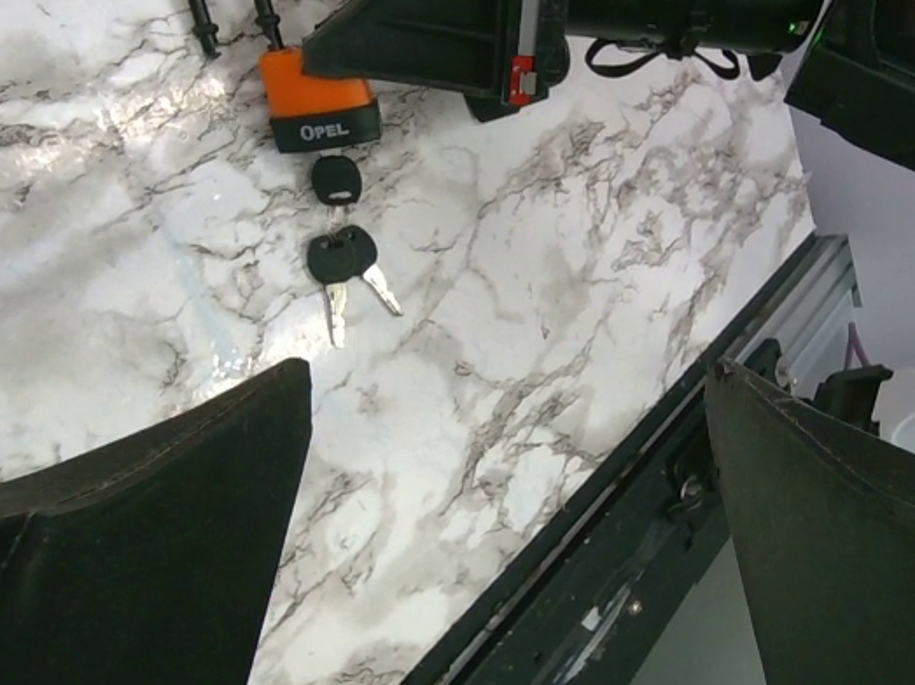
(1) Toward the small key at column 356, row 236 in the image: is the padlock moved up or down?
Solution: down
(2) Does steering the gripper right carry it away from the padlock?
Solution: yes
(3) To avoid a collision with the small key, should the gripper sidestep left or right?
Solution: right
